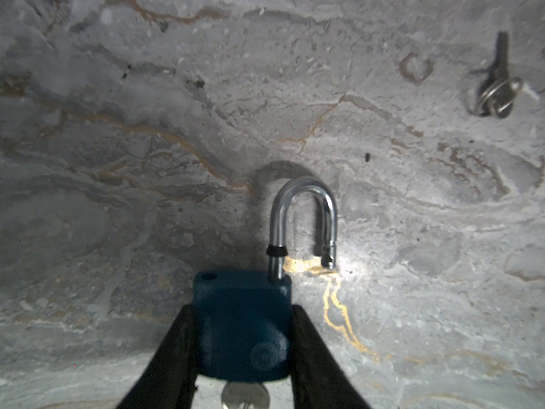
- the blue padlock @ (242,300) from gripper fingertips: 0.7 inches
